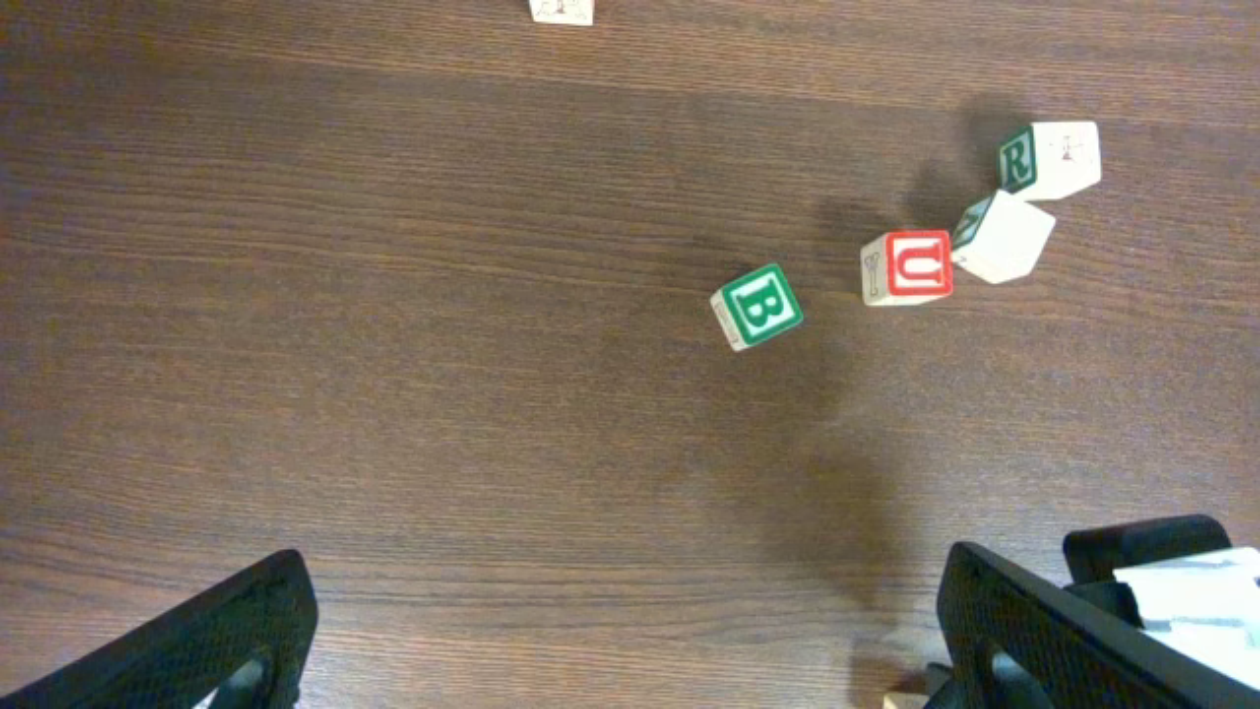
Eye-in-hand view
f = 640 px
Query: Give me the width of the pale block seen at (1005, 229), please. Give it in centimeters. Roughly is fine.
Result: 4 centimeters
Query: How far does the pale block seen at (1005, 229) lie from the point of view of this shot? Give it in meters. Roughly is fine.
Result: 0.30 meters
